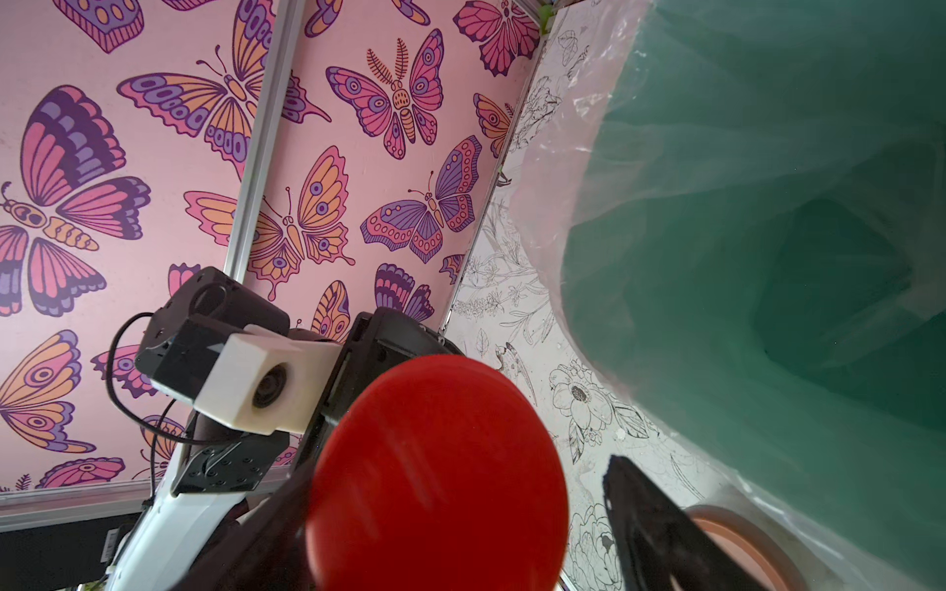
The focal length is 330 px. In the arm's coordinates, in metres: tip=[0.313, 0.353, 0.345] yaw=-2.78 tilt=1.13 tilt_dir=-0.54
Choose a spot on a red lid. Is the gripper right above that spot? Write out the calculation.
Red lid: pixel (441, 475)
Going straight down, the gripper lands at: (775, 436)
Offset right in the picture ≈ 0.012 m (as if seen from straight overhead; perspective puts the point's pixel left of the landing spot)
Offset up in the picture ≈ 0.004 m
Picture right, in the arm's axes = (cos(yaw), sin(yaw)) = (cos(-2.78), sin(-2.78)) = (-0.935, -0.354)
Picture up, in the arm's axes = (-sin(yaw), cos(yaw)) = (0.354, -0.935)
Move = offset right × picture right + offset up × picture up = 0.012 × (-0.935, -0.354) + 0.004 × (0.354, -0.935) = (-0.010, -0.008) m
Goal = tip + move = (0.313, 0.353) + (-0.010, -0.008) = (0.303, 0.345) m
Distance to move = √((-0.010)² + (-0.008)²) = 0.013 m
Lined up (within 0.02 m)? 0.013 < 0.02, so yes
